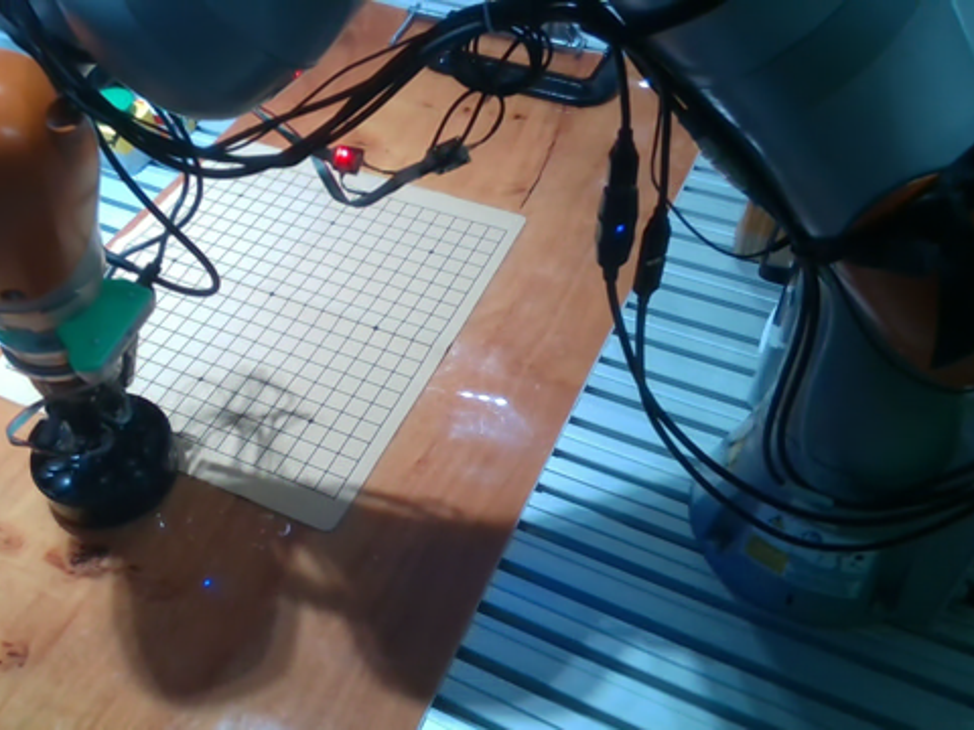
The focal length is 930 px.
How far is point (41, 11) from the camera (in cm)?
55.7
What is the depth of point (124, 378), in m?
0.86
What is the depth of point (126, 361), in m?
0.85
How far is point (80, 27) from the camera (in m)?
0.46
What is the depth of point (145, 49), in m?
0.45
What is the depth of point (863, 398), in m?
0.66
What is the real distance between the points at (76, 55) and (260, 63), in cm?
19.7
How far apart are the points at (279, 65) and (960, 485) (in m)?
0.55
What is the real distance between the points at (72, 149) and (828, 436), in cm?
53.9
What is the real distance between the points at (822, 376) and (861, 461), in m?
0.07
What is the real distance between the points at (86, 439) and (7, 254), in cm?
31.6
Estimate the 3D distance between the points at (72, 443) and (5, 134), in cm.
36.3
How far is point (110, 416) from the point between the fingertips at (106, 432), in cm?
1.6
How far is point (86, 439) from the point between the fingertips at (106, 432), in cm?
5.4
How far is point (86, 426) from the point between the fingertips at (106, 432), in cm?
5.4
